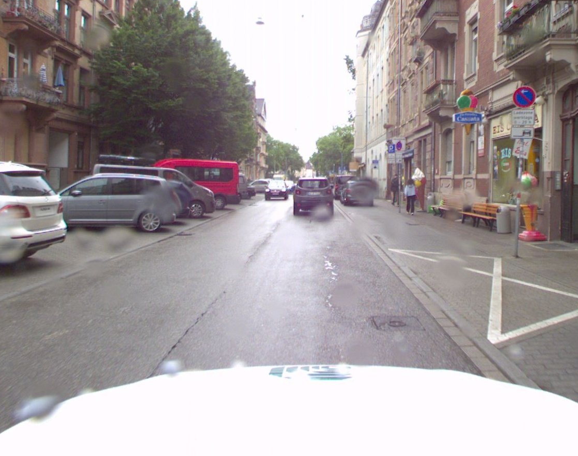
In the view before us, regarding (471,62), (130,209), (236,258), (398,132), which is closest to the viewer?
(236,258)

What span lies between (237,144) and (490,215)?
37717 millimetres

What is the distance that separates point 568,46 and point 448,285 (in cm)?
693

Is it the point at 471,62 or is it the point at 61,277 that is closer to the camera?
the point at 61,277

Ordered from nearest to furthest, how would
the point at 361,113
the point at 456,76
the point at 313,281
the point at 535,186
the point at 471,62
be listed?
1. the point at 313,281
2. the point at 535,186
3. the point at 471,62
4. the point at 456,76
5. the point at 361,113

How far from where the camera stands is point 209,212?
20495mm

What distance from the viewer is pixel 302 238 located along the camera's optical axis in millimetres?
13045

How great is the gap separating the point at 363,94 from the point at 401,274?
51.4 m

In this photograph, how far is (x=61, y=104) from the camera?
2803cm

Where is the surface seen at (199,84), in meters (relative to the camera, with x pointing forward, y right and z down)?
(27.55, -4.97, -7.95)

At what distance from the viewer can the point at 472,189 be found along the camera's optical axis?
1760 centimetres

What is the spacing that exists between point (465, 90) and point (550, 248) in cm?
740

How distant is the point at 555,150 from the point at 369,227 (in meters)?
5.85

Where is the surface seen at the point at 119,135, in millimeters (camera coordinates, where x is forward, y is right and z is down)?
(30095, -10179, -5549)

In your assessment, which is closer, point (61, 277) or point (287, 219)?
point (61, 277)

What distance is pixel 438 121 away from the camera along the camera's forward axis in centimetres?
2191

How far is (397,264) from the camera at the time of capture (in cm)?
901

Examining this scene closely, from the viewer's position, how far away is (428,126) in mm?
23746

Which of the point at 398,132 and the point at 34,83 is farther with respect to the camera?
the point at 398,132

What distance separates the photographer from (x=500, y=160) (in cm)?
1565

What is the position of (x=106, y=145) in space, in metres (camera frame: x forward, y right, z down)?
(34.25, -12.42, -5.61)

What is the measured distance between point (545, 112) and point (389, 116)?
2478 cm

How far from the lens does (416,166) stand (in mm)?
26765
